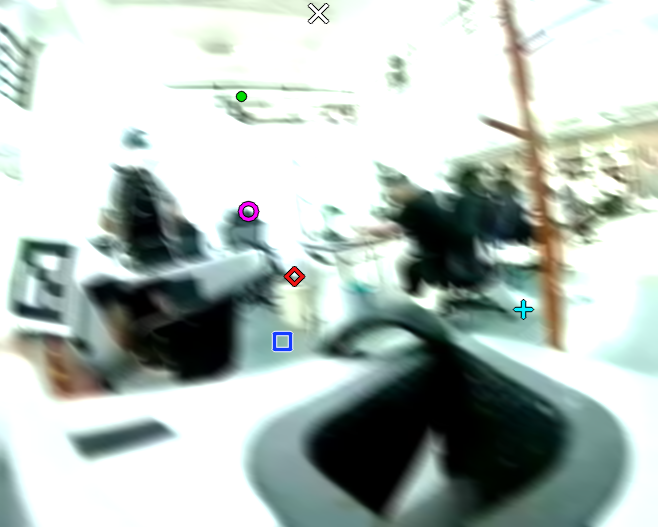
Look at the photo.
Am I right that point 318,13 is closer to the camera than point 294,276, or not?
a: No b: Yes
a
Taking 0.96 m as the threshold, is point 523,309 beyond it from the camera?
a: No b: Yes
b
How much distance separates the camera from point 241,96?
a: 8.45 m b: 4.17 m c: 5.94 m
c
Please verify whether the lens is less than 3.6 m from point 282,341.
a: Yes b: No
a
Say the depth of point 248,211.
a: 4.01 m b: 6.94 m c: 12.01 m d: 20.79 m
a
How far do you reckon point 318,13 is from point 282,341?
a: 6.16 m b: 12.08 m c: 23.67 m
a
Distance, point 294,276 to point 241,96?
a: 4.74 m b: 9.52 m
a
